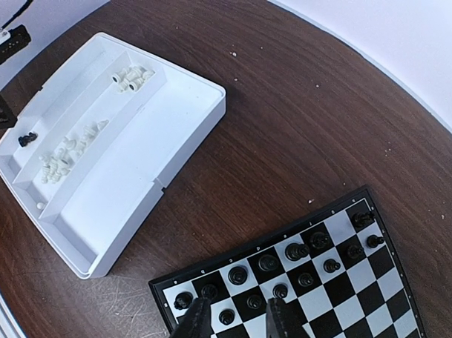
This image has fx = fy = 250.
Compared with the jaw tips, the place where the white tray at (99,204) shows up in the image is higher.
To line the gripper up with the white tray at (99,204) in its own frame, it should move 6.7 inches to the left and 2.3 inches down.
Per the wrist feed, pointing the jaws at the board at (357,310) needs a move down.
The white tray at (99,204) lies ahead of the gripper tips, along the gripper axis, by 7.1 inches.
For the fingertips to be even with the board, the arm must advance 3.6 inches.
